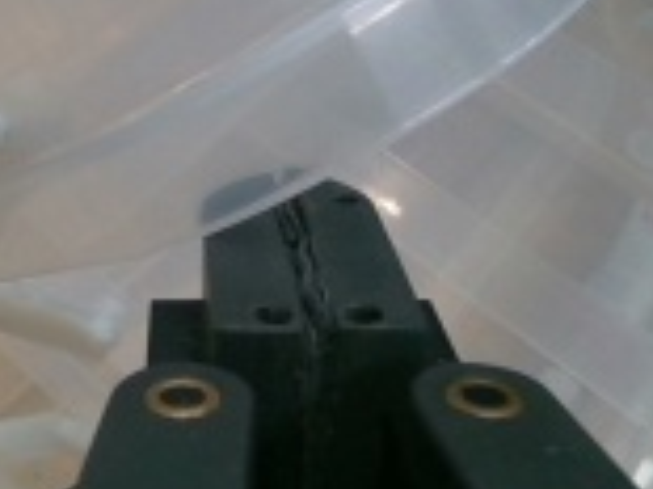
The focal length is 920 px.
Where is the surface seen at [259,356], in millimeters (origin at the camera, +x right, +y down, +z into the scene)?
(-6, 10, 83)

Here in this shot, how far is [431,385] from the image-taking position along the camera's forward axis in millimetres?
78

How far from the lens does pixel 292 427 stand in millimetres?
84

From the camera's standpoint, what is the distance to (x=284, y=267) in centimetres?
9.4

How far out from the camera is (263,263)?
0.095m

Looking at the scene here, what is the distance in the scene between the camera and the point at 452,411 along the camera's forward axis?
75mm

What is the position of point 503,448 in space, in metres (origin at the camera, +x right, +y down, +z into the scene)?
(0.012, 0.015, 0.070)

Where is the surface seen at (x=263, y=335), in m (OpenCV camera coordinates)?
(-0.006, 0.008, 0.082)

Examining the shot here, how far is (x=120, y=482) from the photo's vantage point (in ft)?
0.208

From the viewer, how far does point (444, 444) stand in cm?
7.1

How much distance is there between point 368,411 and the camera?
0.084 m

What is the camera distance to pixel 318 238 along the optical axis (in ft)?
0.334
